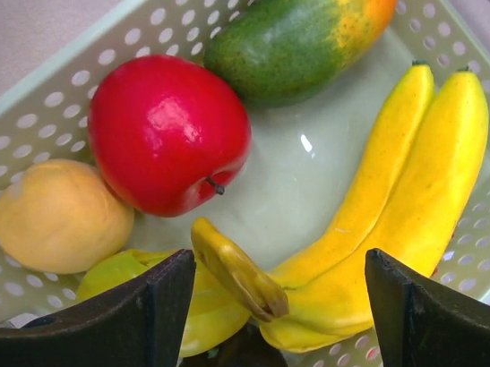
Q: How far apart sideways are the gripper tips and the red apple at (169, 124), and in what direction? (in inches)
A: left 1.9 in
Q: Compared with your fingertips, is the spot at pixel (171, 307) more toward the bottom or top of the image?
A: bottom
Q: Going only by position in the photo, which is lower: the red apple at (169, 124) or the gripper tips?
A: the gripper tips
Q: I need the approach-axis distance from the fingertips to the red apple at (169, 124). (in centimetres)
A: 4.9 cm
